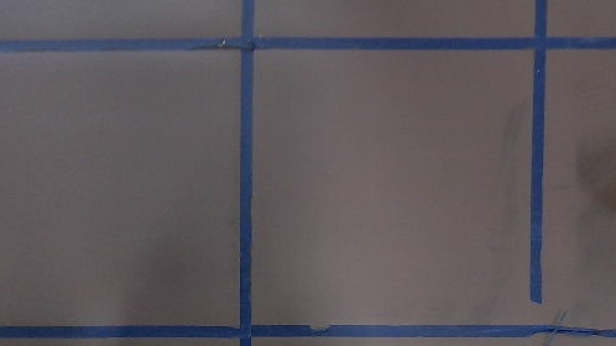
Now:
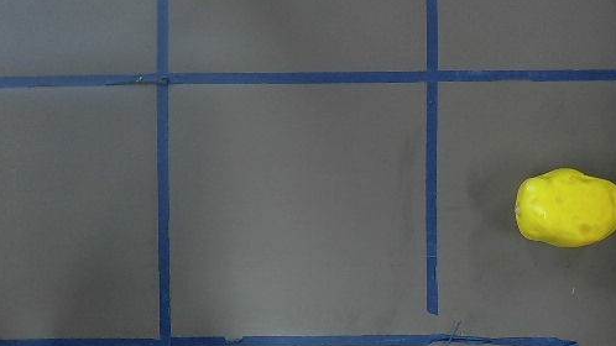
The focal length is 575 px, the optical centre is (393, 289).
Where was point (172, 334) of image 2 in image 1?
[253, 321]
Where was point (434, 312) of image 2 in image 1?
[538, 300]
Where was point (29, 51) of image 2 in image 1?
[101, 12]
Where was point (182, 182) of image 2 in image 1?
[266, 156]
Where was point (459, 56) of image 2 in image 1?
[570, 22]
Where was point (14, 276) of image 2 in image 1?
[81, 256]
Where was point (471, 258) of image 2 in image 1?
[580, 242]
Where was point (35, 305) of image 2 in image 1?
[104, 289]
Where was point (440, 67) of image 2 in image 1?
[550, 33]
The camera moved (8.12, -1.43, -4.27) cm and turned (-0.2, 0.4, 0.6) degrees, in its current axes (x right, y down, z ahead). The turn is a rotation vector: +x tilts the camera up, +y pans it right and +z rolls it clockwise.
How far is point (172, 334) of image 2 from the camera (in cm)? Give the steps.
Same point in image 1: (253, 321)
Lens distortion: small
Corrected for the turn = (253, 321) rotated by (0.2, -0.4, -0.6) degrees = (249, 321)
Disparity in x = 249 - 172 = 77 px
Pixels from centre = 249 - 393 = -144 px
Depth = (focal length · move right - pixels from centre · move ahead) / disparity = (575 · 8.12 - (-144) · (-4.27)) / 77 = (4669 - 614.88) / 77 = 4054.12 / 77 = 52.7 cm
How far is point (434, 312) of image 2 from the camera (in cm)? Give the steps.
Same point in image 1: (538, 300)
Lens distortion: small
Corrected for the turn = (538, 300) rotated by (0.2, -0.4, -0.6) degrees = (534, 296)
Disparity in x = 534 - 434 = 100 px
Pixels from centre = 534 - 393 = 141 px
Depth = (focal length · move right - pixels from centre · move ahead) / disparity = (575 · 8.12 - 141 · (-4.27)) / 100 = (4669 - (-602.07)) / 100 = 5271.07 / 100 = 52.7 cm
